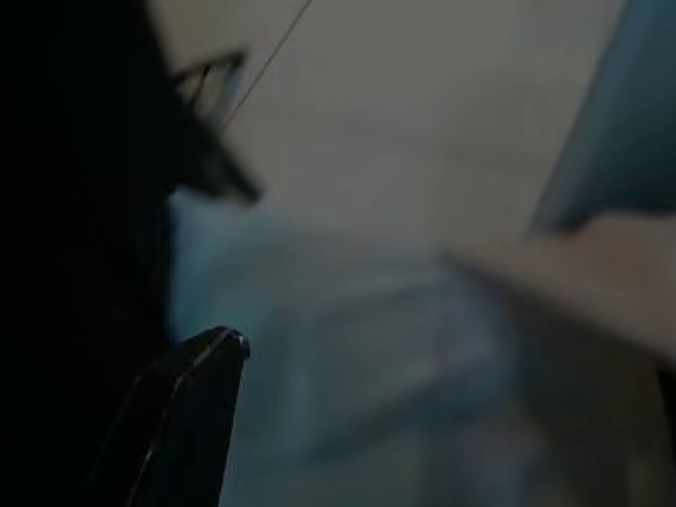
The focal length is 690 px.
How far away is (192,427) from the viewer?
8.5cm

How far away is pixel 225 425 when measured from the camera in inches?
3.92

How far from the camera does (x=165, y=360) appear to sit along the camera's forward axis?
0.090 meters

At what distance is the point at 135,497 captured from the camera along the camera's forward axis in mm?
70

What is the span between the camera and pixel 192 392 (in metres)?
0.086

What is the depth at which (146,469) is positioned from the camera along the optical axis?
0.073m

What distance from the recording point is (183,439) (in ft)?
0.269

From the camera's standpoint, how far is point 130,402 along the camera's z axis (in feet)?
0.266
